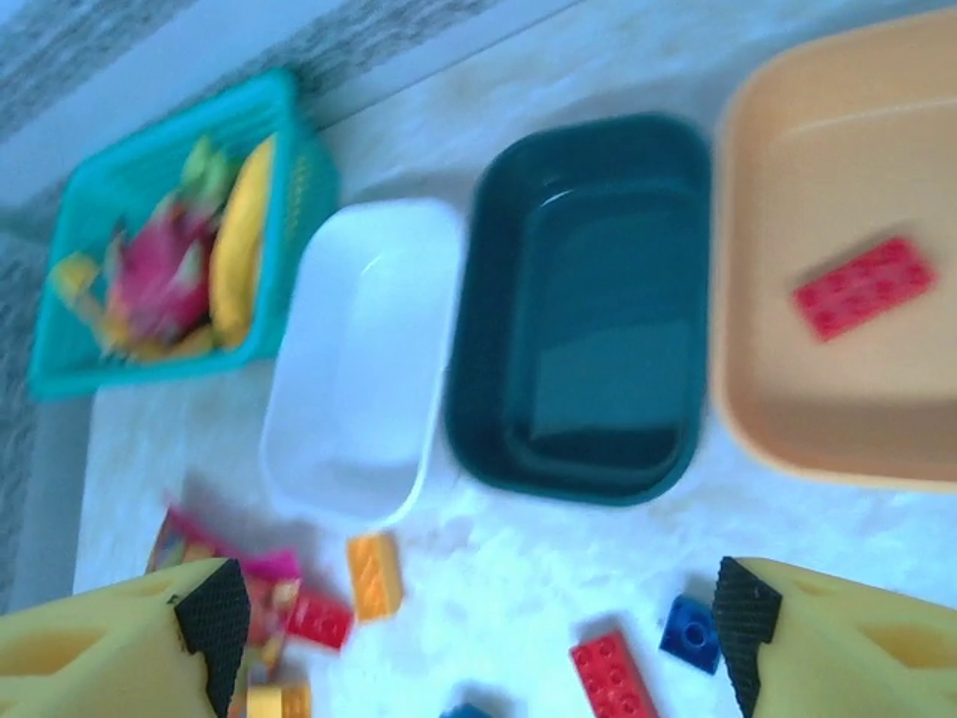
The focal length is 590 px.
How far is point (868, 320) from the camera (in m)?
0.336
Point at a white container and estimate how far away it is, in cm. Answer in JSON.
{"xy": [364, 355], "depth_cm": 52.2}
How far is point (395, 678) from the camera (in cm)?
44.1
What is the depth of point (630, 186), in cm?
42.5
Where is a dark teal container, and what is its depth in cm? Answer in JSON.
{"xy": [576, 400], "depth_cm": 41.7}
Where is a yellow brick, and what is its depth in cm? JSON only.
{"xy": [370, 554], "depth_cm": 45.0}
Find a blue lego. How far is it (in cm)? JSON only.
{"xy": [690, 639], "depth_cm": 33.3}
